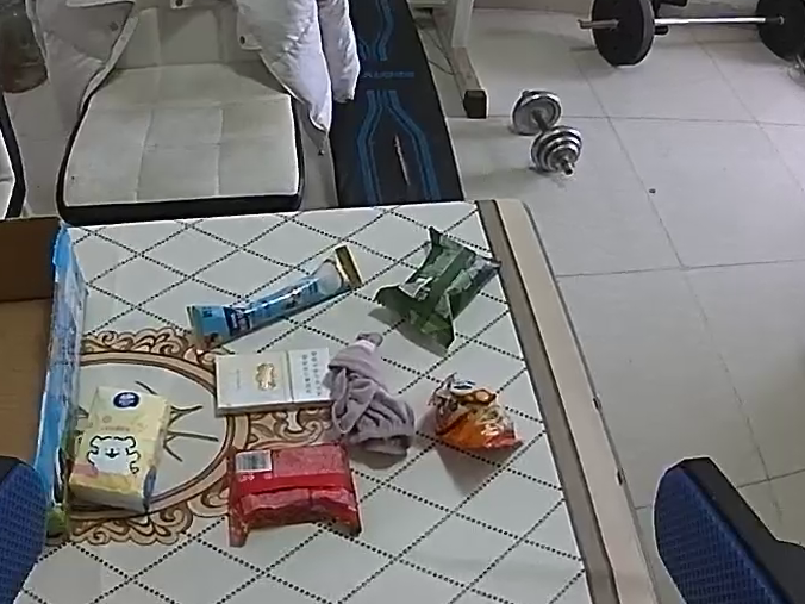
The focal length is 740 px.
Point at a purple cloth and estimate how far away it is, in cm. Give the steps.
Position in the image: (373, 397)
Edges: (339, 350), (385, 442)
Size in pixels = √((385 - 339)² + (442 - 350)²) = 103 px
Actual size ≈ 8.8 cm
Distance from the camera = focal length × actual size / size in pixels = 740 × 8.8 / 103 = 63.2 cm
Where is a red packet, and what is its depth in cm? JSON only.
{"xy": [294, 491], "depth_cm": 55.4}
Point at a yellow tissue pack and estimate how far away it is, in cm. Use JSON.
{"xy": [117, 456], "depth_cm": 54.2}
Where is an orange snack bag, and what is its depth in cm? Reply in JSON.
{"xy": [470, 415], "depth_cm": 59.6}
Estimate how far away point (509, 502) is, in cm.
57.9
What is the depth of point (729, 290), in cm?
165.8
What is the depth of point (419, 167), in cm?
169.6
